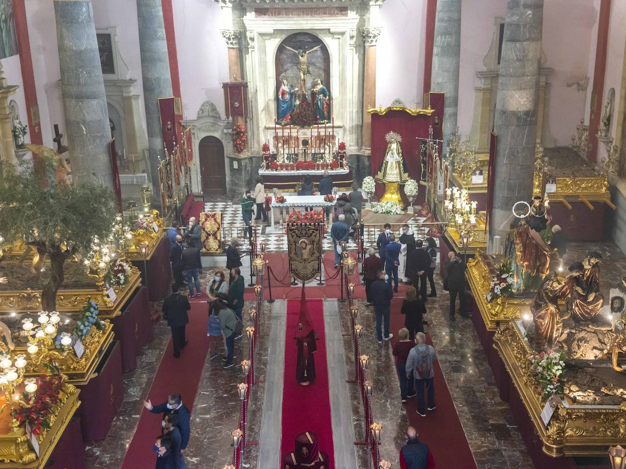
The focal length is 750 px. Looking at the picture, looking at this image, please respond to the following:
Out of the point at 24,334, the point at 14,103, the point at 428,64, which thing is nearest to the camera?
the point at 24,334

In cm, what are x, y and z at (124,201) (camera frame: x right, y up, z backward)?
(-543, 96, -2165)

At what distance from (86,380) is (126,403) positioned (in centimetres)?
147

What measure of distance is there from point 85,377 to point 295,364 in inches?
141

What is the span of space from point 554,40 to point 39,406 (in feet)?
59.2

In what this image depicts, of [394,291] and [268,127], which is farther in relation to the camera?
[268,127]

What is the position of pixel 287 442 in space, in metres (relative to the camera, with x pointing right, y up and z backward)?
(-0.34, -2.80, -10.12)

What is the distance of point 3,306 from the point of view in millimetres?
11475

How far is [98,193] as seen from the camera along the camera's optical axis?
1084cm

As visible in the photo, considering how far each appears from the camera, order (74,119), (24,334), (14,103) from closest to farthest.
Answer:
(24,334), (74,119), (14,103)

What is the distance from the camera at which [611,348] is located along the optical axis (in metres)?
9.81

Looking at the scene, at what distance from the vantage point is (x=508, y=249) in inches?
485

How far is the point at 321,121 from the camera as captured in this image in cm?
2331

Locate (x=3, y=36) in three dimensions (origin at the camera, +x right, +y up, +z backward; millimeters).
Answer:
(-7396, 4739, -18043)

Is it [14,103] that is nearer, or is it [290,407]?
[290,407]

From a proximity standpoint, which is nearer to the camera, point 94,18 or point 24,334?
point 24,334

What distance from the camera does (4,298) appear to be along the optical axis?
11.5 m

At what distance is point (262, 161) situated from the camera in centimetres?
2333

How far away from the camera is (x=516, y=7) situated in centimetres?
1297

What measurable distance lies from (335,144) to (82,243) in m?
13.6

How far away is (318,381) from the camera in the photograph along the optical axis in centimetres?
1169

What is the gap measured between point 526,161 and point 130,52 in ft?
44.1

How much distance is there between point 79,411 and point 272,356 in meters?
3.40
